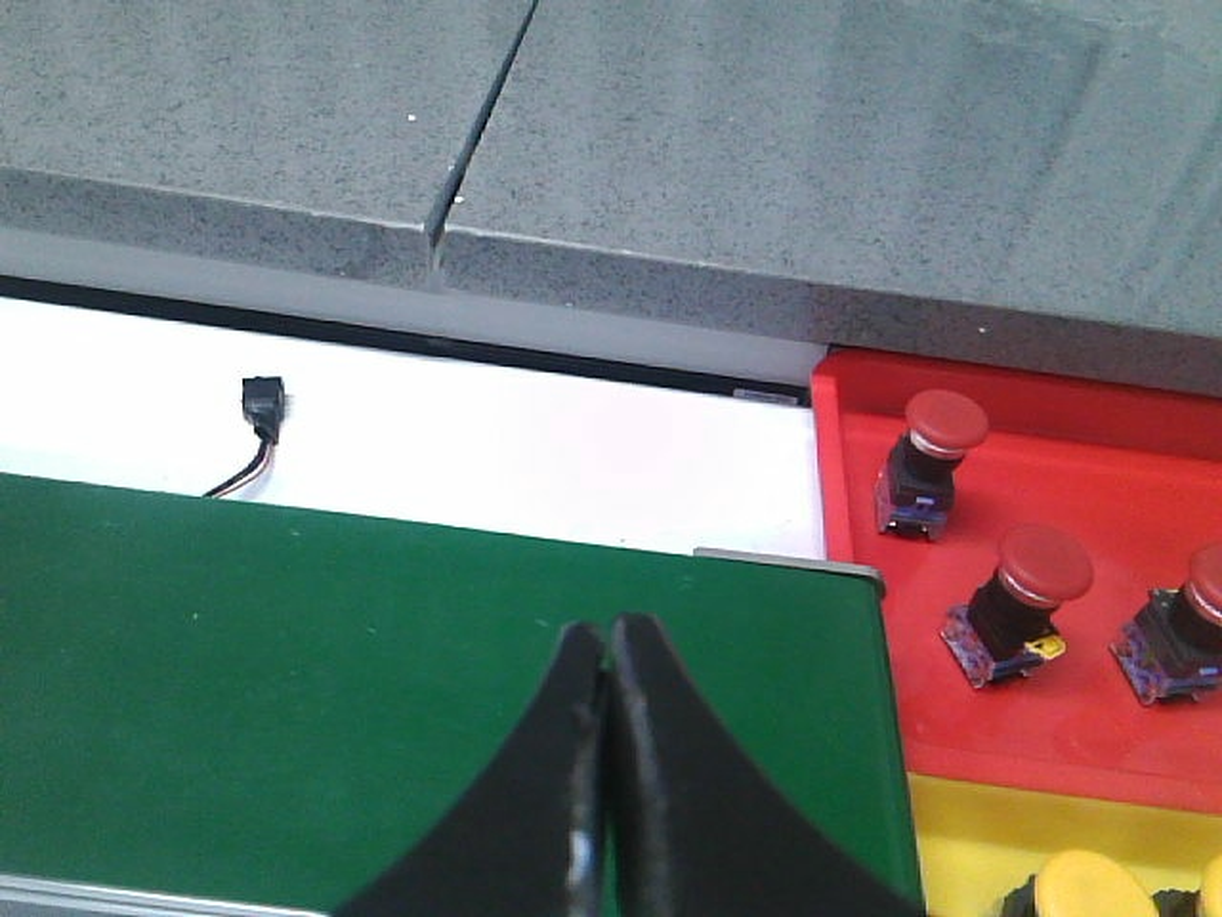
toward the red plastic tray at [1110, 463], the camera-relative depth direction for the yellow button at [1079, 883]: farther
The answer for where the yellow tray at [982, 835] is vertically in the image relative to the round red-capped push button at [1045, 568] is down.
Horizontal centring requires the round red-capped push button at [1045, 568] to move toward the left.
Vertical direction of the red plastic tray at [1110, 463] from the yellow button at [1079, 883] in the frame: up
